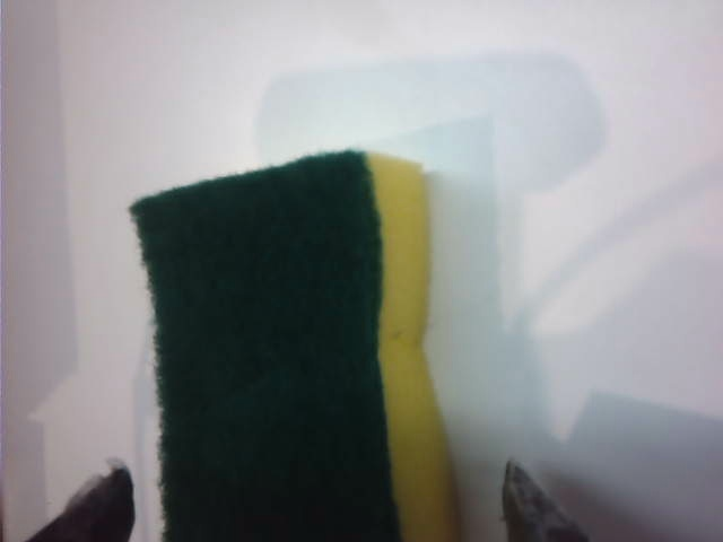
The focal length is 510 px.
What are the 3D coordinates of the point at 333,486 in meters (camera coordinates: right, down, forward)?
(-0.007, 0.047, 0.112)

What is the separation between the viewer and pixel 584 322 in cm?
11.0

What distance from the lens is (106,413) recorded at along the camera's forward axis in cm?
20.4

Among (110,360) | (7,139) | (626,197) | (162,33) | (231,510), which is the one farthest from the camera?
(7,139)

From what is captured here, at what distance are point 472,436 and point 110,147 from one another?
16.7cm

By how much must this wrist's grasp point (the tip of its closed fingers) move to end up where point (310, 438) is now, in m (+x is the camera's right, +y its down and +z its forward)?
(-0.004, 0.000, 0.019)

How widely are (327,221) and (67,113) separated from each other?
16.2cm

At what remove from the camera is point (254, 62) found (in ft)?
0.514

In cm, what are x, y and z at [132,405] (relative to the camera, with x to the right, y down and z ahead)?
(-8.9, 5.1, 19.5)

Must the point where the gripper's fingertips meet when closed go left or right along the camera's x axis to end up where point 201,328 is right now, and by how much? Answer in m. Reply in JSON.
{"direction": "left", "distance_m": 0.033}

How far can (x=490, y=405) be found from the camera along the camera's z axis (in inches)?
4.78

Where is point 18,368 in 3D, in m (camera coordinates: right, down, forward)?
(-0.163, 0.046, 0.240)

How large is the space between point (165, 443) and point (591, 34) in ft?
0.465

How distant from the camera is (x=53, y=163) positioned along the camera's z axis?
0.714ft

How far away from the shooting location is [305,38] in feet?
0.480

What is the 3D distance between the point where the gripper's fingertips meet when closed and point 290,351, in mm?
29

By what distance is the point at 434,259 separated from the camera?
0.128 meters

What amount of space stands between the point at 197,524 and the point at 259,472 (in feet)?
0.089

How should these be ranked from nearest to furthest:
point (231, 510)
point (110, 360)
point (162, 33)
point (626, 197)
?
point (626, 197) < point (231, 510) < point (162, 33) < point (110, 360)

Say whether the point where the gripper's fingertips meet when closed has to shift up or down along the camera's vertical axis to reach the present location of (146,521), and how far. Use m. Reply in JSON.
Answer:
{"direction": "down", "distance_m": 0.057}

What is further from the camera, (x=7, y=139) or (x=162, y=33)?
(x=7, y=139)

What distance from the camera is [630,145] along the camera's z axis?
0.104 meters

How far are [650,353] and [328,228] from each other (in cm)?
7.0

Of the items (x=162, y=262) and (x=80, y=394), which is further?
(x=80, y=394)

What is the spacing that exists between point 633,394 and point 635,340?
0.011 metres

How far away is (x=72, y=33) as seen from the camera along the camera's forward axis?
8.16 inches

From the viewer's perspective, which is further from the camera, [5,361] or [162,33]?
[5,361]
